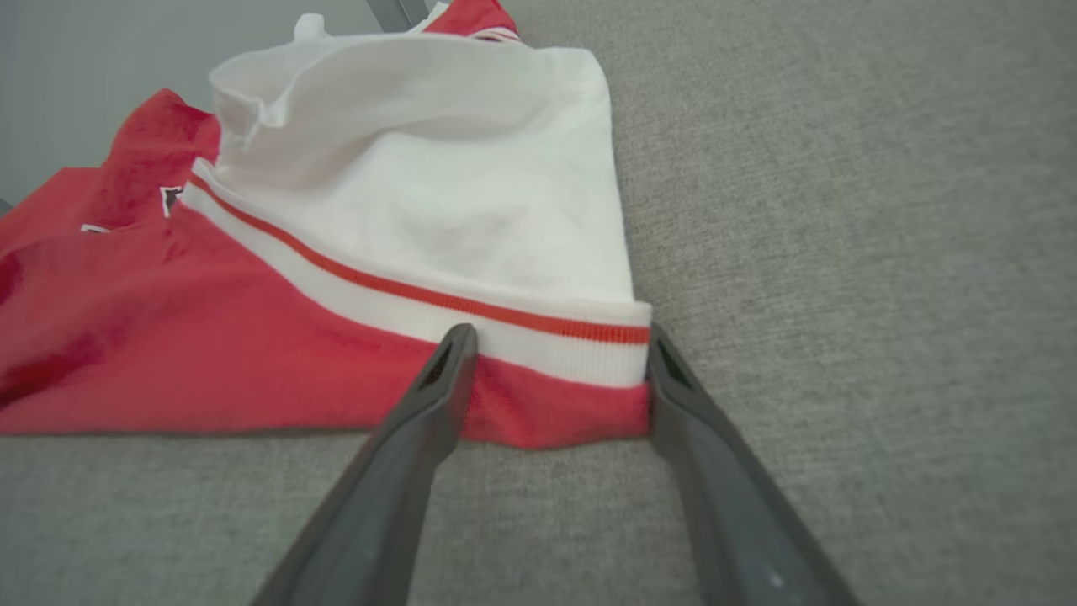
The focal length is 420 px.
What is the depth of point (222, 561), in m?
0.098
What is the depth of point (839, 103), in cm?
11.9
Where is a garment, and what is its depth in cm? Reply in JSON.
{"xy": [394, 211], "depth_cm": 11.8}
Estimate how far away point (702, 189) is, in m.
0.115
